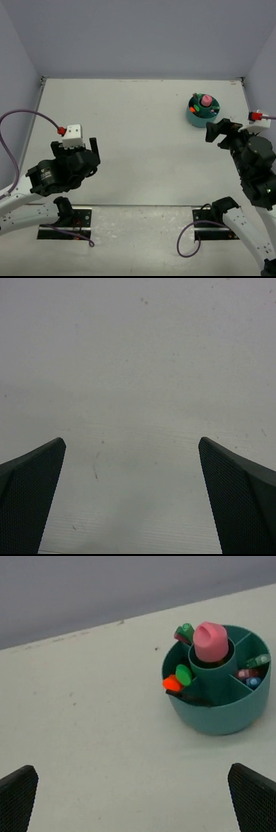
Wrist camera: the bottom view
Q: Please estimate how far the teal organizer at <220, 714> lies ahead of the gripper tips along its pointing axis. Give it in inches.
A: 7.9
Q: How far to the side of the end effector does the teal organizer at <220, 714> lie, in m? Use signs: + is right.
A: 0.112
